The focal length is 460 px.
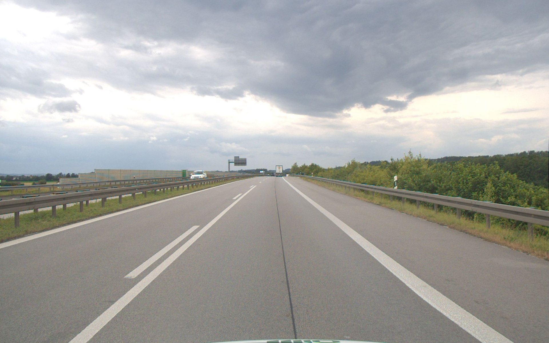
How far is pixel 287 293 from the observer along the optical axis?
5.98 m

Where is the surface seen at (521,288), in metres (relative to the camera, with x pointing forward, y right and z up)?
(6.18, 3.25, -1.53)

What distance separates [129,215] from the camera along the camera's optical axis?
1542 cm

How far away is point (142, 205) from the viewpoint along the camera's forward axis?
19325mm

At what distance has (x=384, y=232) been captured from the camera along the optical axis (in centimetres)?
1174

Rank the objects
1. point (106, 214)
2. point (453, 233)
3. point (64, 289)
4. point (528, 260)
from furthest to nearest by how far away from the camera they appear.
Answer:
point (106, 214) → point (453, 233) → point (528, 260) → point (64, 289)

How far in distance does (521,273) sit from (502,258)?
1.24 m

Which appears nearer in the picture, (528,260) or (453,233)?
(528,260)

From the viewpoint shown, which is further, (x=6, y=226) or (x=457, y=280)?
(x=6, y=226)

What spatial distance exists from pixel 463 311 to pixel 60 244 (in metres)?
7.84

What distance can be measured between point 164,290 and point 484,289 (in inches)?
166

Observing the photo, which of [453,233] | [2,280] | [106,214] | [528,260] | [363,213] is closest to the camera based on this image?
[2,280]

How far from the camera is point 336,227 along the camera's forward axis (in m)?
12.5

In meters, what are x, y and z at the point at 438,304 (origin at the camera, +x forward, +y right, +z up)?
(5.35, 1.85, -1.50)

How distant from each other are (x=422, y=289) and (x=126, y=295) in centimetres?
380

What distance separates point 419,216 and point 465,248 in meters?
6.21

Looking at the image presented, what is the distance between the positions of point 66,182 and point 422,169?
4049 centimetres

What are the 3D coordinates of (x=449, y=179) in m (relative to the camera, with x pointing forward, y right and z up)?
(26.68, 9.86, -0.60)

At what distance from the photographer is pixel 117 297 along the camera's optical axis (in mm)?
5553

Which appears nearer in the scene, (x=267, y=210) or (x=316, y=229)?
(x=316, y=229)

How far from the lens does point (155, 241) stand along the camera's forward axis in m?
9.79

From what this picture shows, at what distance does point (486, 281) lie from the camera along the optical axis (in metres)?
6.52

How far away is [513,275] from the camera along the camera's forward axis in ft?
22.9
